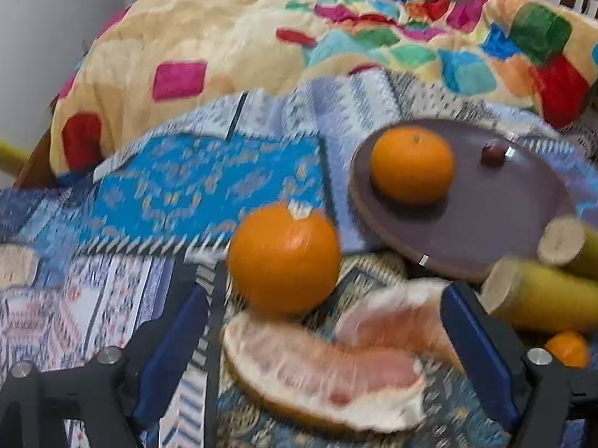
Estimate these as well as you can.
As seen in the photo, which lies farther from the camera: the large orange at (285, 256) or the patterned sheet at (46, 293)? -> patterned sheet
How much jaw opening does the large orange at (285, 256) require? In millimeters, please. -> 62
